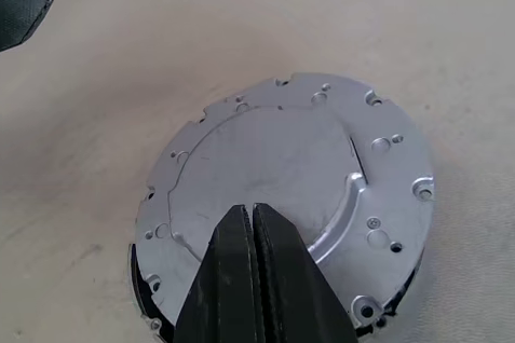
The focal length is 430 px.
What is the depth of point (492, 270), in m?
0.120
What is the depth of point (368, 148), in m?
0.107
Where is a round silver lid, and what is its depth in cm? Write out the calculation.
Pixel: (311, 146)
Opposite edges: (146, 195), (433, 204)
Size in the image = √((433 − 146)² + (204 − 195)²) = 287 px
Actual size ≈ 7.7 cm
Distance from the camera = focal length × actual size / size in the image = 430 × 7.7 / 287 = 11.5 cm
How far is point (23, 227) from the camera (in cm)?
21.4
